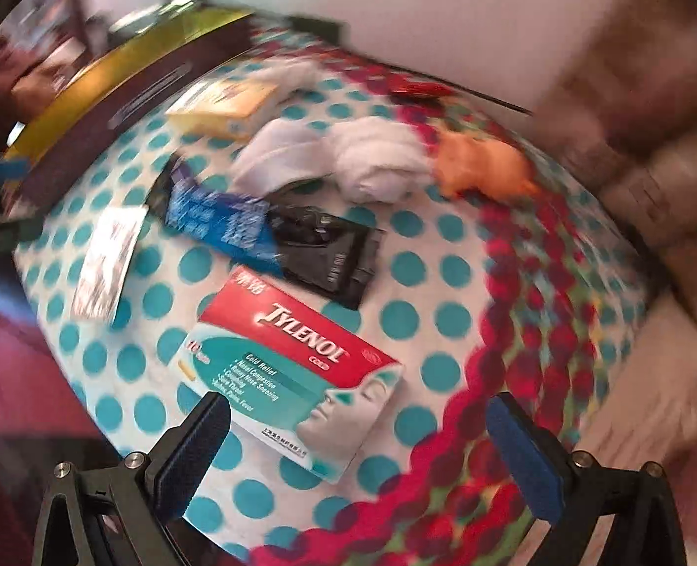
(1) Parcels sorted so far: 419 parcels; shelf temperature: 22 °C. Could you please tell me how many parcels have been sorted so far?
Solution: So far, 419 parcels have been sorted.
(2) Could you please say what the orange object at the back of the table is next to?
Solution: The orange object is next to a white, bundled-up cloth-like item.
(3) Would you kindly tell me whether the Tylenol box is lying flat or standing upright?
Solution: Lying flat
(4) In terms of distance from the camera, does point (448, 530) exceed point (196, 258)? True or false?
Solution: False.
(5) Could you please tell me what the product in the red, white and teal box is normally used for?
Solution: Relieving cold symptoms
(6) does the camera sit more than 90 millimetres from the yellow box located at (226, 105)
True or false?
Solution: True.
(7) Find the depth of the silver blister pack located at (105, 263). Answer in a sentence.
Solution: The range from the camera to the silver blister pack located at (105, 263) is 165 millimetres.
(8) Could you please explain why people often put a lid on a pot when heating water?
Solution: A lid keeps the heat in, so the water boils sooner.
